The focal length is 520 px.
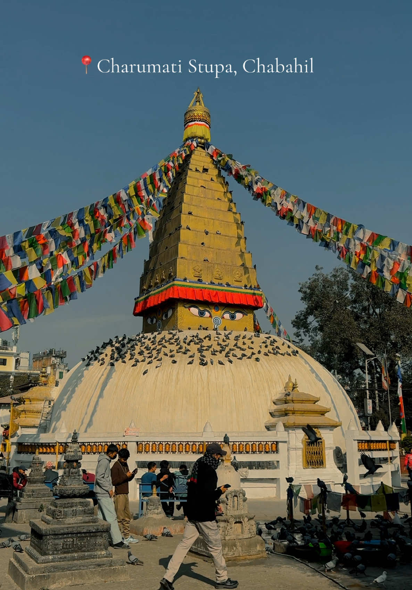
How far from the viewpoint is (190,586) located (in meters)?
7.29

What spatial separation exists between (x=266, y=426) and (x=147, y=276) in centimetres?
1237

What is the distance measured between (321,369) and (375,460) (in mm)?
5085

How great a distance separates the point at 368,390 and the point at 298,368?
1944 centimetres

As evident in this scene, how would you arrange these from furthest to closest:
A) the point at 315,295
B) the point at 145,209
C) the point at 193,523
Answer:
1. the point at 315,295
2. the point at 145,209
3. the point at 193,523

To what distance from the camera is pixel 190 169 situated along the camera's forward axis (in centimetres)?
2983

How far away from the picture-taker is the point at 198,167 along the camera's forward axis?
3033cm

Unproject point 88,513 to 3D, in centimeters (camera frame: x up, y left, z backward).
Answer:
(-329, 177, -788)

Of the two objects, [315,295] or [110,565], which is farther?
[315,295]

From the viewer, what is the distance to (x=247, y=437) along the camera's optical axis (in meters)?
17.6

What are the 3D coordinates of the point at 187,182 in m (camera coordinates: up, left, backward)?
(6.24, 1.03, -29.03)

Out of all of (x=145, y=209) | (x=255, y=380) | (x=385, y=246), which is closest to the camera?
(x=385, y=246)

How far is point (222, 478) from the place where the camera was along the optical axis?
30.3 feet

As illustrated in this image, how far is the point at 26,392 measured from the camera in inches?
969

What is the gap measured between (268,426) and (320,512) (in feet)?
25.0

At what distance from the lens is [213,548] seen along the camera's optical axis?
7.05 m

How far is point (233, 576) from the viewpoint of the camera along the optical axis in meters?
7.79

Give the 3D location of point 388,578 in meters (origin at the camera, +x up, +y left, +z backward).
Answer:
(-4.13, -2.66, -7.62)

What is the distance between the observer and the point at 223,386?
20188 millimetres

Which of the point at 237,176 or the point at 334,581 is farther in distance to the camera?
the point at 237,176

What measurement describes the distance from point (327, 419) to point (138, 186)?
12.9m

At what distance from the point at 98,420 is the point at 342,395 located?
10847 millimetres

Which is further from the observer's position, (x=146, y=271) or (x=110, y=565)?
(x=146, y=271)
